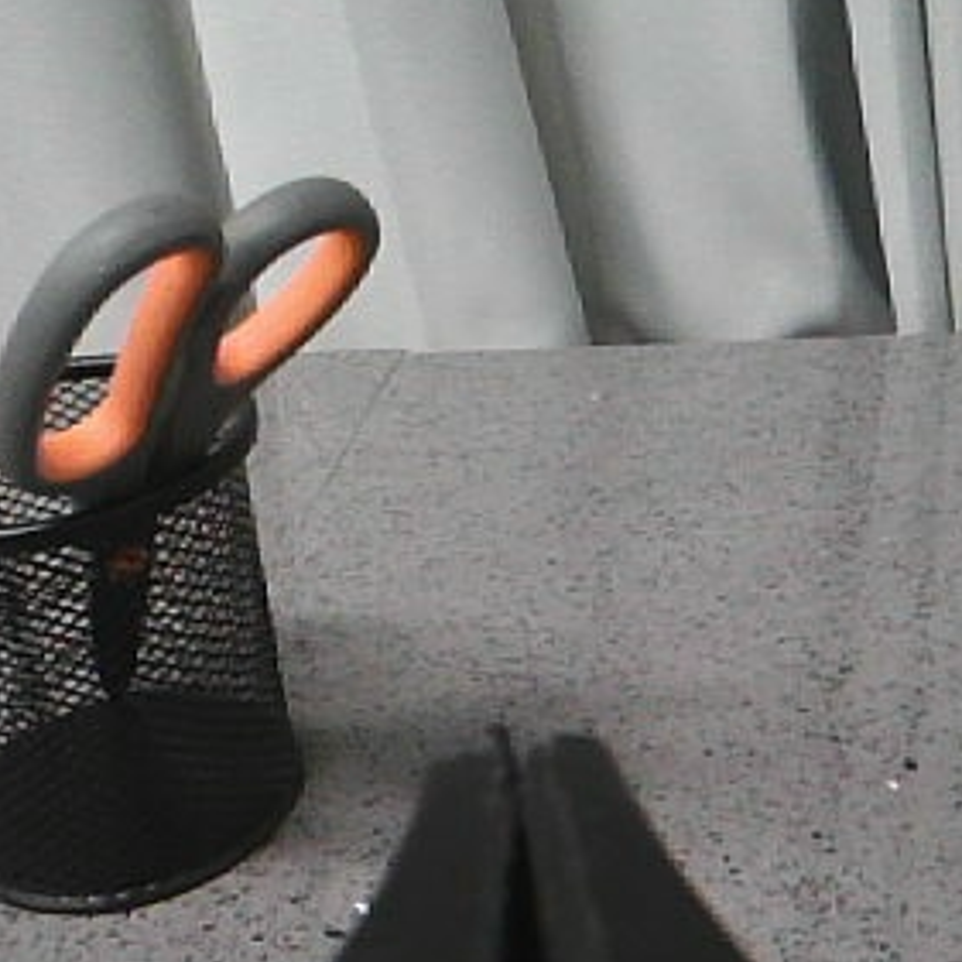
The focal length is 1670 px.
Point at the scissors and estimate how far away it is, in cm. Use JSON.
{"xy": [193, 361], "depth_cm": 30.9}
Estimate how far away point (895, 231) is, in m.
0.60
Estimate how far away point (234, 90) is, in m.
0.63
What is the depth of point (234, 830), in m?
0.37
